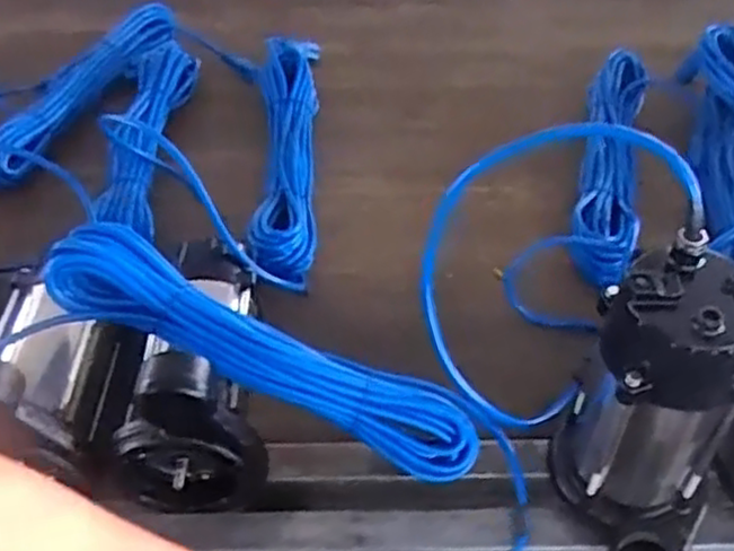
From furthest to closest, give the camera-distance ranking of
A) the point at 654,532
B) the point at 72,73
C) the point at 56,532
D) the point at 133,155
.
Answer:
1. the point at 72,73
2. the point at 133,155
3. the point at 654,532
4. the point at 56,532

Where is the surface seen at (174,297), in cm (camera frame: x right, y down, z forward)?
(-14.8, 1.7, 61.9)

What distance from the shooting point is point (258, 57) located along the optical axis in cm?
117.1

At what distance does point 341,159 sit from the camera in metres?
0.93

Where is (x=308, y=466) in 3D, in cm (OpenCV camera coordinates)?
(-4.9, 16.0, 67.7)

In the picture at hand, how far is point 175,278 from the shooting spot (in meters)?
0.63

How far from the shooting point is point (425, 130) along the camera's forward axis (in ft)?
3.13

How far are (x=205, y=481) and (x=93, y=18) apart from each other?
0.83 m

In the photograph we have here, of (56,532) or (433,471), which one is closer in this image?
(56,532)

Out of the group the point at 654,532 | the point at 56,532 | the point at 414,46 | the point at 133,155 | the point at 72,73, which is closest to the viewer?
the point at 56,532

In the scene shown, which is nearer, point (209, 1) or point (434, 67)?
point (434, 67)

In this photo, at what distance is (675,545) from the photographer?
23.06 inches

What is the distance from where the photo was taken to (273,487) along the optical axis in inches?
26.79

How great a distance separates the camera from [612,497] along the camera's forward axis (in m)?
0.61

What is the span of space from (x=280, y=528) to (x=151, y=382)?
0.17 metres

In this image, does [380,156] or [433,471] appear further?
[380,156]

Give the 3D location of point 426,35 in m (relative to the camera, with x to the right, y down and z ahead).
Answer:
(0.084, -0.338, 1.140)

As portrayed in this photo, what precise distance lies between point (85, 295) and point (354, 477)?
0.26 m

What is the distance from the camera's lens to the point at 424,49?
43.54 inches

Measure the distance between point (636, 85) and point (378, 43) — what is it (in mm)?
373

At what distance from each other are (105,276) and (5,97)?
0.54 meters

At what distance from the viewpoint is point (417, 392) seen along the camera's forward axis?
647 mm
